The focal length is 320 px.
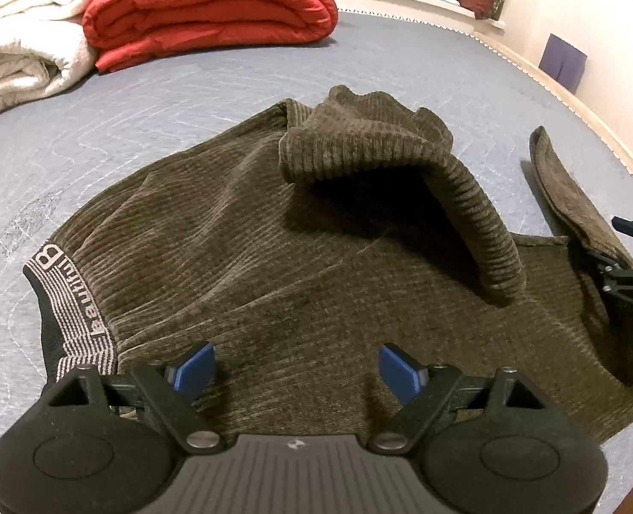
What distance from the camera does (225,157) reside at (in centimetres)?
30.4

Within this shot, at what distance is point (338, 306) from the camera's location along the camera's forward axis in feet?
0.734

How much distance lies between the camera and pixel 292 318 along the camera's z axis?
0.690ft

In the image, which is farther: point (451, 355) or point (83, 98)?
point (83, 98)

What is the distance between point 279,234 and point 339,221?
5.2 centimetres

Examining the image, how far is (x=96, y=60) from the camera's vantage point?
522 mm

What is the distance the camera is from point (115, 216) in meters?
0.239

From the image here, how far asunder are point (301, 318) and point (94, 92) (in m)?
0.652

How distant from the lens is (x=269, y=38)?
0.609m

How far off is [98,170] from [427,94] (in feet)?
1.858

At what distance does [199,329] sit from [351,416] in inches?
4.37

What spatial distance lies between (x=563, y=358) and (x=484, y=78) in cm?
79.8

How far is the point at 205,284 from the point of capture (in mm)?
223

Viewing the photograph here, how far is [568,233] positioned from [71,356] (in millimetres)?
549

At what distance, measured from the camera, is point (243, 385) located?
0.604ft

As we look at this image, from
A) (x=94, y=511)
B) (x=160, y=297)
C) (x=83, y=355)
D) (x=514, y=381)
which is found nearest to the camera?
(x=94, y=511)

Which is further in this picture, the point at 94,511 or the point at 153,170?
the point at 153,170

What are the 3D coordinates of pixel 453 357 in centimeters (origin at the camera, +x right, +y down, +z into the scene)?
(10.3, 7.3, 21.4)

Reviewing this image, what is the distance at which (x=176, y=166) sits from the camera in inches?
11.30

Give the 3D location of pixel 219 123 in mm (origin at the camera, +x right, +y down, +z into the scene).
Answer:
(-129, -182, 392)

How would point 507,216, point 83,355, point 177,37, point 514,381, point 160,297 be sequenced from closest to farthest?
1. point 514,381
2. point 83,355
3. point 160,297
4. point 507,216
5. point 177,37

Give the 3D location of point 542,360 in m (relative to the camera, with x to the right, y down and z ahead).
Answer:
(0.197, 0.085, 0.214)

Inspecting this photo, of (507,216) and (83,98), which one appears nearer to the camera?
(507,216)
